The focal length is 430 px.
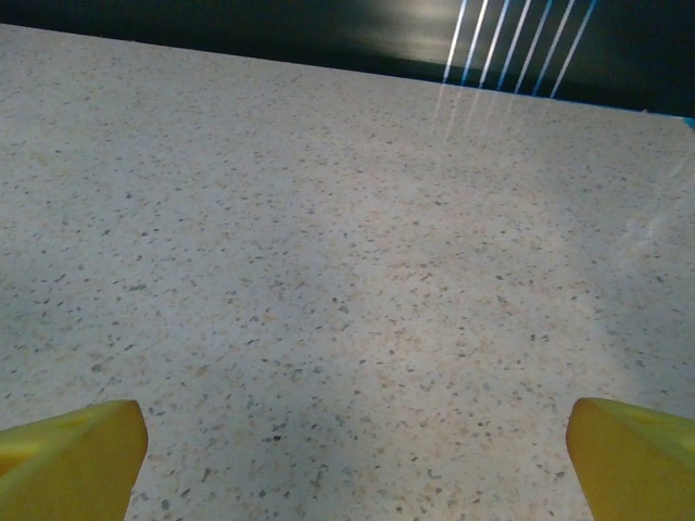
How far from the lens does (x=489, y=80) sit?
0.427 meters

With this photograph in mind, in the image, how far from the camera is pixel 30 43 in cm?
37.8

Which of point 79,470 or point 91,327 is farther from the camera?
point 91,327

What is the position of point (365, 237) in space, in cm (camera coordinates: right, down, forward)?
(1.0, -1.6, 24.8)

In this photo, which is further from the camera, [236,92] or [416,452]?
[236,92]

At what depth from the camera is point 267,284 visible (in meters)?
0.218

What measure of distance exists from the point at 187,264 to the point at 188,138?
0.123m

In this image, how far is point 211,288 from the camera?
213mm

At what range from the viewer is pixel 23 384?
17.0cm

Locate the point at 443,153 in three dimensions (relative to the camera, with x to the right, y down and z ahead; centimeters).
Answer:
(7.1, -8.4, 31.9)

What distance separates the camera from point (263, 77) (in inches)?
14.80

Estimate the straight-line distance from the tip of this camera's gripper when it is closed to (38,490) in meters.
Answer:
0.057

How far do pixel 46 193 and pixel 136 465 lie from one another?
0.728 feet

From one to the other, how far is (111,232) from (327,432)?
0.161 m

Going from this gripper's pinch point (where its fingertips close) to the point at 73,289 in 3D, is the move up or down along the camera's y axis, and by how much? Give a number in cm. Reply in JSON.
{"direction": "up", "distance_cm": 2.3}

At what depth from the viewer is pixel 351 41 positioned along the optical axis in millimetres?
412

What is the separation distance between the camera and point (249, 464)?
0.520ft

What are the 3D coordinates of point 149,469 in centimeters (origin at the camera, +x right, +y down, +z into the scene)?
(-7.3, 7.5, 15.4)

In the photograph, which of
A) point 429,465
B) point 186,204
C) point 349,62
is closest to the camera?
point 429,465

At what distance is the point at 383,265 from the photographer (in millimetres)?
235

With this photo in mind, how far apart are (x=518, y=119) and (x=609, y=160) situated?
3.17 inches

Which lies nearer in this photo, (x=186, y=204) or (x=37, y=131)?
(x=186, y=204)

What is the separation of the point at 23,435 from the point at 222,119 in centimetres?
28.6

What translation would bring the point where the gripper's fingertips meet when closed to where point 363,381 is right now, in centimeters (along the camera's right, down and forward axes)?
(0.5, 1.6, 9.3)

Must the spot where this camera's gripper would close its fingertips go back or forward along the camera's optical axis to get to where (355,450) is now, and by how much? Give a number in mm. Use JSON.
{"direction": "forward", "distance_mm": 72}

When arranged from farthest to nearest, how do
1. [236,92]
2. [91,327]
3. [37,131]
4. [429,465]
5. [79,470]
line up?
1. [236,92]
2. [37,131]
3. [91,327]
4. [429,465]
5. [79,470]

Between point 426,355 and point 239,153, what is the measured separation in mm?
189
